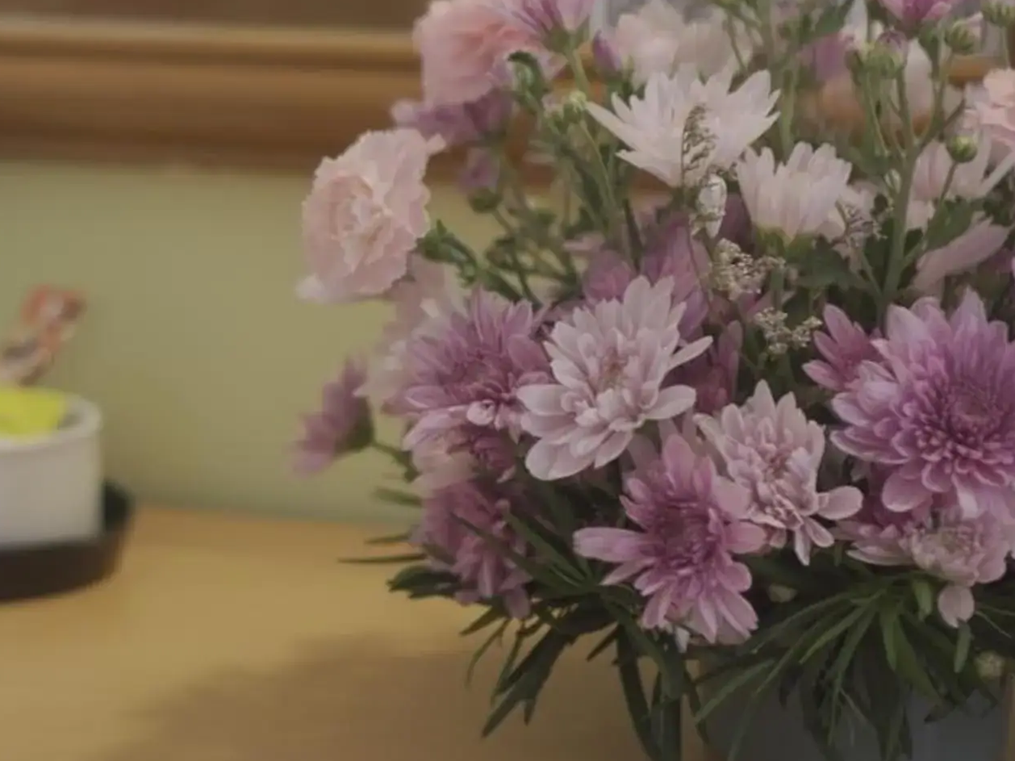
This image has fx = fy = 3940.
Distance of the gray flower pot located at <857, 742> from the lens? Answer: 119.2 centimeters
